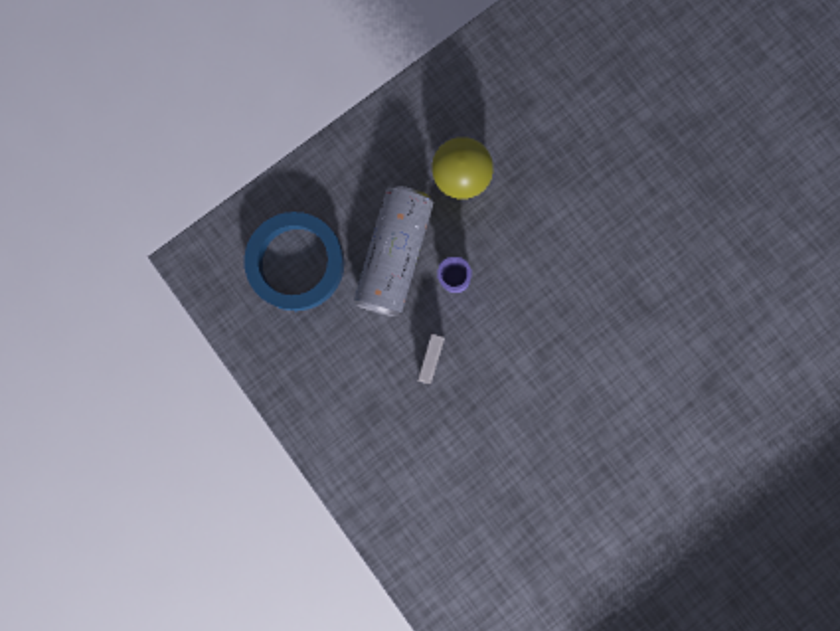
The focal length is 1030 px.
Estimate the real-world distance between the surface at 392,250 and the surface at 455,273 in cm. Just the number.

8.2

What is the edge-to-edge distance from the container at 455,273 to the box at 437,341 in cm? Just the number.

4.9

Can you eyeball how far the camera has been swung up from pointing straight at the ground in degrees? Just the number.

6

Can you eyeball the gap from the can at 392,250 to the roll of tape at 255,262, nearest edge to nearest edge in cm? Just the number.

2.4

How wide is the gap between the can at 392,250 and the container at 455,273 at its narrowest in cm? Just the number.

2.7

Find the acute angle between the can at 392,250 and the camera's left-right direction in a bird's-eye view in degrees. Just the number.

74

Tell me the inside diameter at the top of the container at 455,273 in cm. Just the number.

2.8

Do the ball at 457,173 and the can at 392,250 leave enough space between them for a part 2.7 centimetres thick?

No.

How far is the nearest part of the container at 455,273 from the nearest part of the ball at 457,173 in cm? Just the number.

6.6

